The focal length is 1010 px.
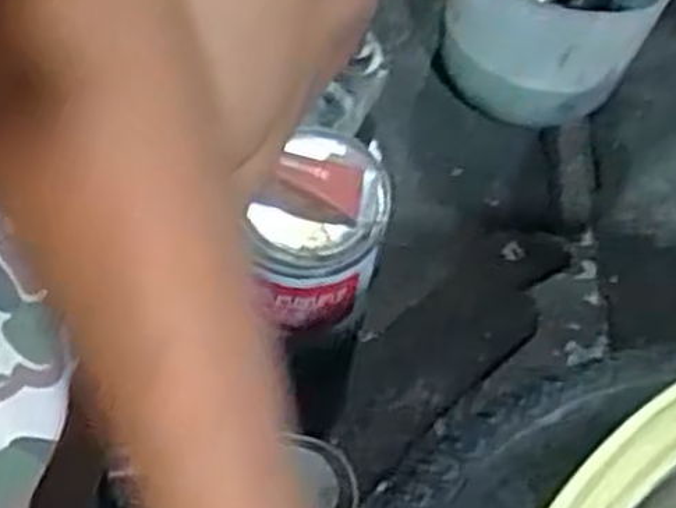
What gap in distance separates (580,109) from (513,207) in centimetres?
9.2

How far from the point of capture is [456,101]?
816 millimetres

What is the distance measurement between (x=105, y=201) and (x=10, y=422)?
142 millimetres

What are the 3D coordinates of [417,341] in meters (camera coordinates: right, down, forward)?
(0.056, 0.061, 0.717)

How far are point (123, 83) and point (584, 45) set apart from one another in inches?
20.96

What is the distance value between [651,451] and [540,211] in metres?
0.441

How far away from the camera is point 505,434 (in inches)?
21.45

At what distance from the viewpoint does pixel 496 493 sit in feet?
1.719

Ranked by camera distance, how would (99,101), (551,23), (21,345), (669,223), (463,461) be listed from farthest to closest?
(669,223)
(551,23)
(463,461)
(21,345)
(99,101)

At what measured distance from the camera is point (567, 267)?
30.16 inches

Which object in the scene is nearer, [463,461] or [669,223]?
[463,461]

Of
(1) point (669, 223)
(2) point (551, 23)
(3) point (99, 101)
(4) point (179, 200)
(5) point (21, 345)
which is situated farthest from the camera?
(1) point (669, 223)

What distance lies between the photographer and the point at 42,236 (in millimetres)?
254

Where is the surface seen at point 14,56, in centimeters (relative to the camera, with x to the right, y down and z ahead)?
(-7.2, -4.4, 22.2)

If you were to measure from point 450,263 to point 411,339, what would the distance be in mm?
70

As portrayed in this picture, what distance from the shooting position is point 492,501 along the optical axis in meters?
0.521

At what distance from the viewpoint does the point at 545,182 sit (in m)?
0.791

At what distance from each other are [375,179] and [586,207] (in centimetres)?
23.0

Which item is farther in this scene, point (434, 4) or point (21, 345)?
point (434, 4)

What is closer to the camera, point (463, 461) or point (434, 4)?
point (463, 461)

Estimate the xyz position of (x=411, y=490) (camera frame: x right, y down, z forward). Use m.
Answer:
(0.039, 0.125, 0.537)

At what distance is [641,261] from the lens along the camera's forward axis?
0.779m

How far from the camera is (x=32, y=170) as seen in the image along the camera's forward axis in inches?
9.50
